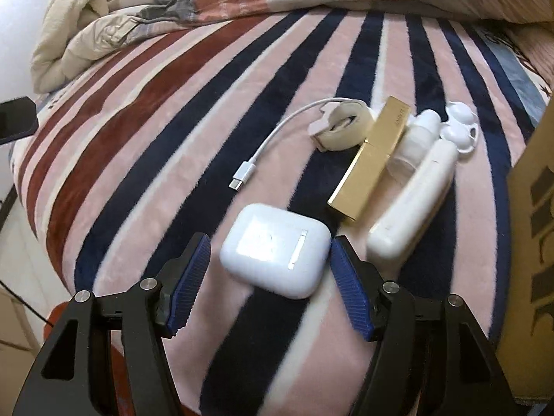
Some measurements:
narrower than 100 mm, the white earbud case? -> yep
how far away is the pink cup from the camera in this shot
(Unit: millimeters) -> not in frame
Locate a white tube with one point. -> (x=415, y=202)
